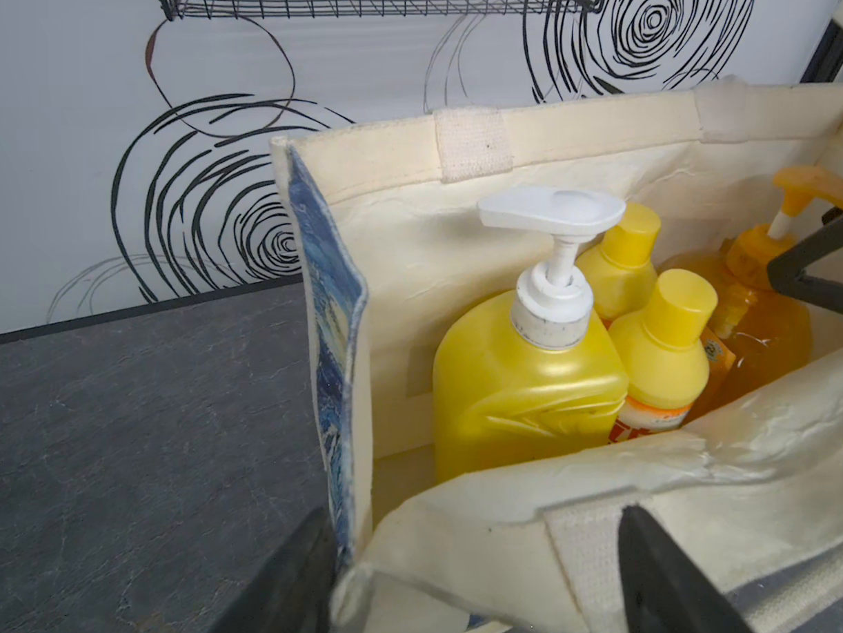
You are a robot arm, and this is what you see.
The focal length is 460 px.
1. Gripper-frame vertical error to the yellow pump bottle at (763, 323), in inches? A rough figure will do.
Move 3 inches down.
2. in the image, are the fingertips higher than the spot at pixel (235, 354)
No.
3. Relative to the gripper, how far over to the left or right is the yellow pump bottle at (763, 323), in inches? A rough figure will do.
Something like 7 inches right.
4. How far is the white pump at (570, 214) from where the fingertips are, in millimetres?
Estimated at 109 millimetres.
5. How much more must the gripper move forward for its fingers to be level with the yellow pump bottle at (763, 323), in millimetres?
174 millimetres forward.
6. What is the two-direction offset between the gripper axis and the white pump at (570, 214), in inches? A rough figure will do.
Move 1 inch right and 1 inch up.
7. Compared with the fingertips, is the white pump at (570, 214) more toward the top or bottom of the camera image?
The white pump at (570, 214) is closer to the top edge than the fingertips.
